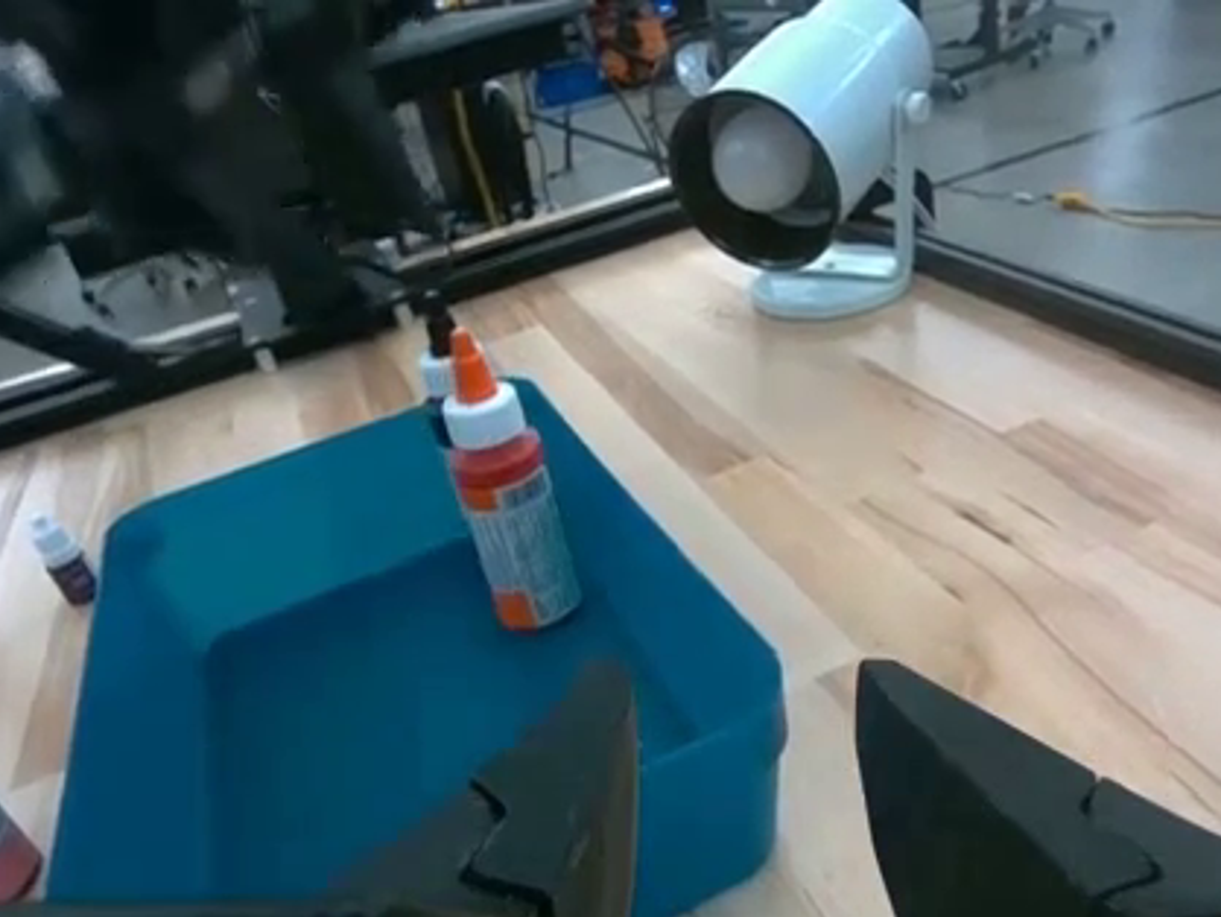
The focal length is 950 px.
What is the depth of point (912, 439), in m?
0.46
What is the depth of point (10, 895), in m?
0.31
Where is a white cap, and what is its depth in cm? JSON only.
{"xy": [489, 421], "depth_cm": 33.4}
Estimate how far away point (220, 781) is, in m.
0.35
